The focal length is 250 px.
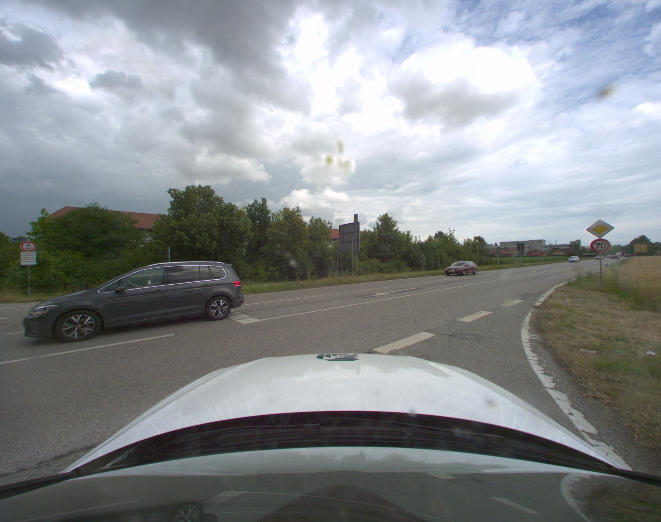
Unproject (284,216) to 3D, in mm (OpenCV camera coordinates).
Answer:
(-4757, -4522, 25950)

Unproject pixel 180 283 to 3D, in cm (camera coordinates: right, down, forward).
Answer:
(-388, 58, 656)

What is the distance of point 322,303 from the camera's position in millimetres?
9676

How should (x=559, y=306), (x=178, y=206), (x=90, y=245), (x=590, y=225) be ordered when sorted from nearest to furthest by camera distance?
(x=559, y=306)
(x=590, y=225)
(x=178, y=206)
(x=90, y=245)

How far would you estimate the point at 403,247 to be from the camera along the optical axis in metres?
35.9

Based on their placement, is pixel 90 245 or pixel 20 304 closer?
pixel 20 304

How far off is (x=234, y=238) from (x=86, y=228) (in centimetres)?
1198

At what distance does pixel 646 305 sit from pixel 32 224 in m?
40.8

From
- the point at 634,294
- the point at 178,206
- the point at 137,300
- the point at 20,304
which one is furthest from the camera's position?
the point at 178,206

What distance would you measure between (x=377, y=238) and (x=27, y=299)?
32312 millimetres

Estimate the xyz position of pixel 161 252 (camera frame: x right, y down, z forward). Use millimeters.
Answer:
(-13535, -669, 20341)

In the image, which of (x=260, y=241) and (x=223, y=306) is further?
(x=260, y=241)

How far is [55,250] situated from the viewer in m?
22.5

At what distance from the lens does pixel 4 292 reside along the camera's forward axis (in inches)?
556

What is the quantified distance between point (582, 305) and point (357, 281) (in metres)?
13.0

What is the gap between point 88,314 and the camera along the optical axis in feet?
18.3

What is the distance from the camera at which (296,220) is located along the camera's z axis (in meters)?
25.7

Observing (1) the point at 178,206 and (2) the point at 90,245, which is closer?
(1) the point at 178,206

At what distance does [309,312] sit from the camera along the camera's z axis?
7.90m

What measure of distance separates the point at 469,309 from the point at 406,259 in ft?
104

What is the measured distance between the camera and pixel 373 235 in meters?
35.1

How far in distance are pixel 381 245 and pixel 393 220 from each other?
4524mm

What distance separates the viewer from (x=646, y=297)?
860 cm
